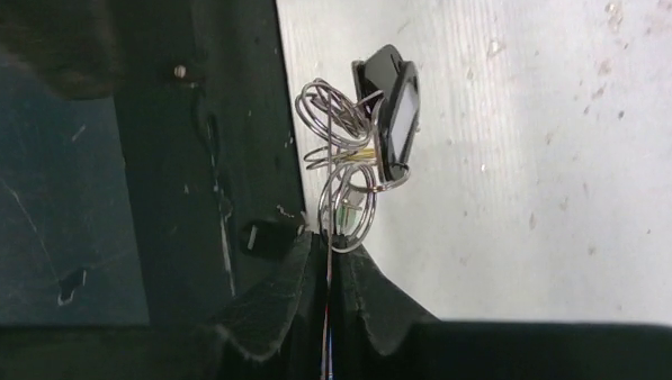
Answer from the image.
Query: Does the point at (269, 302) fall at a range of less than 8in from the camera? (yes/no)
Result: yes
Query: what's the real distance the point at (169, 210) to the point at (43, 224)
[inches]
Result: 4.2in
Query: Measure how far the point at (269, 302) and the point at (97, 110) are from each other. [inches]
Result: 13.3in
Query: What is the distance between the camera and the point at (124, 258)? [inches]
Result: 14.8in
Query: If I'm looking through this camera, how far away is the point at (43, 224)? [inches]
Result: 15.1in
